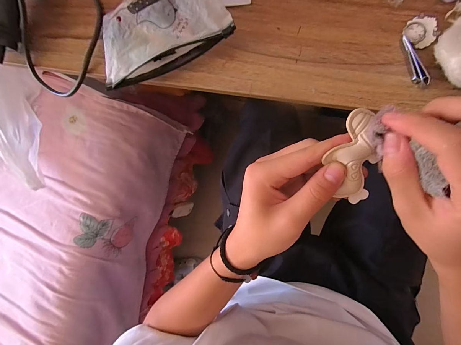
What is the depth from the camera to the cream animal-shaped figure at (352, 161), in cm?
19.1
